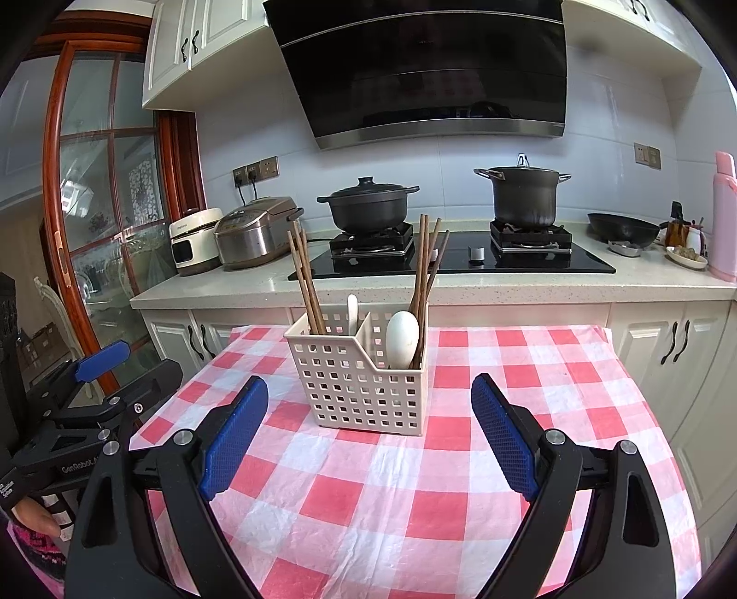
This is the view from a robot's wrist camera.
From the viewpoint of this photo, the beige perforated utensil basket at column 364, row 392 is 30.9 centimeters away.
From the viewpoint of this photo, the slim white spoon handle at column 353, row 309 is 34.7 centimeters away.
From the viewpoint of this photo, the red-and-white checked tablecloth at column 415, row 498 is 24.2 centimeters away.
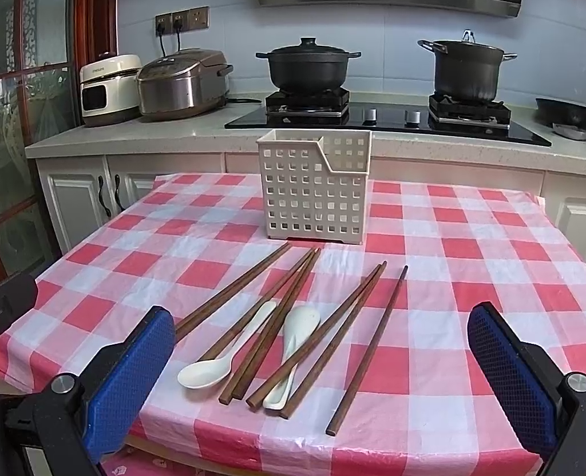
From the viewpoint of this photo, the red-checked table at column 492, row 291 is 37.5 centimeters away.
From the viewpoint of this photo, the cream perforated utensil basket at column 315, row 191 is 47.0 centimeters away.
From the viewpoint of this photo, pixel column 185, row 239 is 53.4 centimeters away.
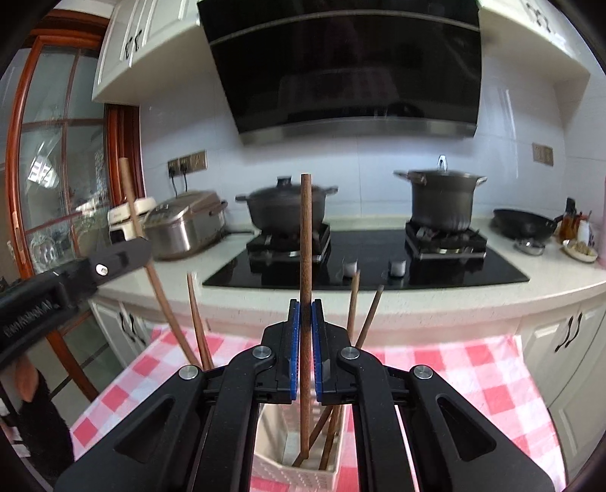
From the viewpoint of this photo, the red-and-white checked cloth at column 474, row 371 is 29.2 centimeters away.
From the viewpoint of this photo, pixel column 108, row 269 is 9.2 centimeters away.
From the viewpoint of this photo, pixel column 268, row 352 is 7.8 centimeters away.
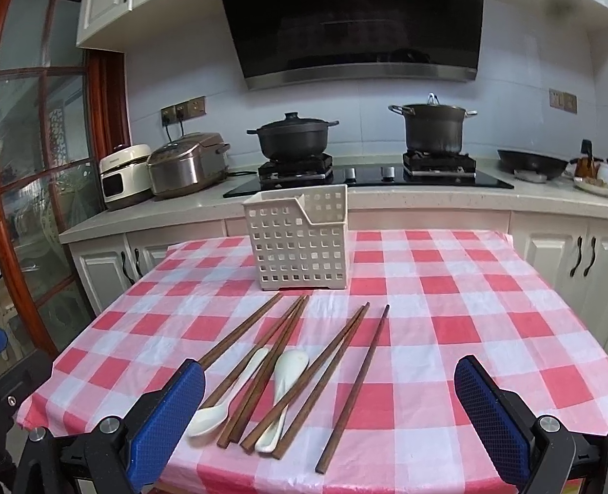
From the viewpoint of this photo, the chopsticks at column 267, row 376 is 29.9 centimeters away.
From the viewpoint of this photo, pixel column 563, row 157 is 97.8 centimeters away.
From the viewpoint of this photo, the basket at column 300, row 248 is 44.6 centimeters away.
